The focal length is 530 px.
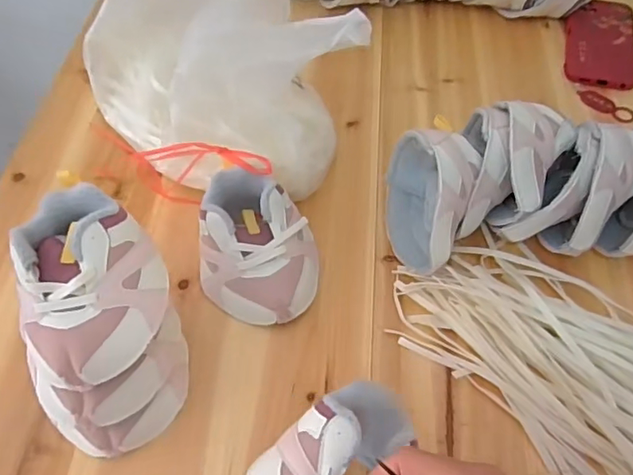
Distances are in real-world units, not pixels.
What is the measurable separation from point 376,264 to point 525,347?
0.14 m

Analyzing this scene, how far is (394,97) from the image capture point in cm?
61.1

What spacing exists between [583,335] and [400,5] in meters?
0.50

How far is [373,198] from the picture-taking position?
0.52 m

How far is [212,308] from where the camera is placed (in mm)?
460

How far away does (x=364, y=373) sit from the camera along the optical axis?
0.42 metres

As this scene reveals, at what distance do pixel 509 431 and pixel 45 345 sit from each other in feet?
1.10

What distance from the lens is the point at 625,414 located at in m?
0.37

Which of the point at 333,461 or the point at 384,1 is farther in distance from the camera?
the point at 384,1

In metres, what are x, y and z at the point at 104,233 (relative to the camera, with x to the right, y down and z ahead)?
(-0.143, -0.003, 0.363)

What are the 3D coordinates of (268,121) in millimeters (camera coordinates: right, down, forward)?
(-43, -105, 488)

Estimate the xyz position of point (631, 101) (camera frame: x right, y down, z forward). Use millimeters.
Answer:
(358, -154, 592)

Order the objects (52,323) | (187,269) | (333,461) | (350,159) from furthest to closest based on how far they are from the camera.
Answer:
(350,159) → (187,269) → (52,323) → (333,461)

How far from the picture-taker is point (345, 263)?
1.578ft

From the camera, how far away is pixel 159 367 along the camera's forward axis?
1.283 ft

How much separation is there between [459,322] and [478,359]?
3.3 centimetres

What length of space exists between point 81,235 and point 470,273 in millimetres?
305

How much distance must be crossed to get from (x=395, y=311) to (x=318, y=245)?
97 millimetres

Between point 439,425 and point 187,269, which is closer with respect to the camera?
point 439,425

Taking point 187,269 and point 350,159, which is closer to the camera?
point 187,269

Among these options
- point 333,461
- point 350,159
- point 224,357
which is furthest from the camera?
point 350,159

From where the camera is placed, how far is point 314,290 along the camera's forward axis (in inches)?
18.13

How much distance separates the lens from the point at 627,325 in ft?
1.40
